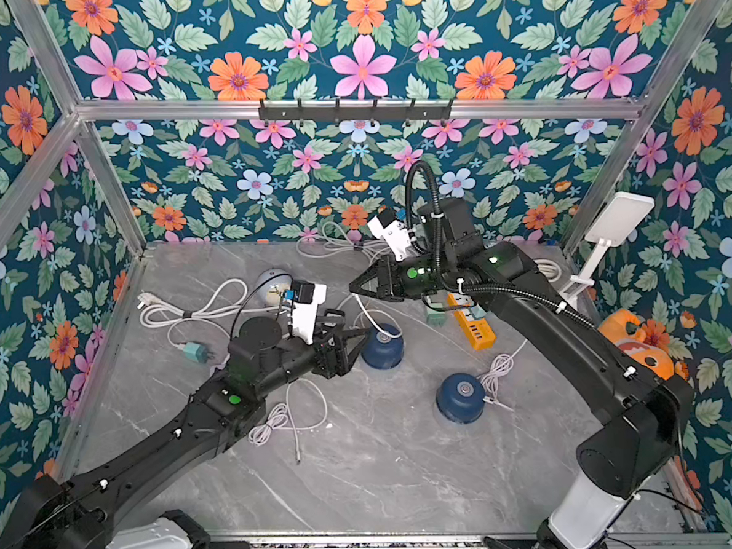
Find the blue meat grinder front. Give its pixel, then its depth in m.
(459, 396), 0.829 m
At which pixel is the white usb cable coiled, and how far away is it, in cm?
(501, 364), 96.6 cm
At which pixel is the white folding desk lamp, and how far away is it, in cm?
(609, 227), 86.8 cm
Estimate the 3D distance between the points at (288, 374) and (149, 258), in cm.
74.3
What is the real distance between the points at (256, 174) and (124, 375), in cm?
55.1
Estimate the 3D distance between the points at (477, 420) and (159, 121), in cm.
90.3
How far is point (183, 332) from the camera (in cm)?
105.2
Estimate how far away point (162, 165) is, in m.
1.068
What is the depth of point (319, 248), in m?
1.217
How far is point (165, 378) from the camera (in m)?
0.981
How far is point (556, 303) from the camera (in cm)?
50.9
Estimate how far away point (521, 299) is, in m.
0.528
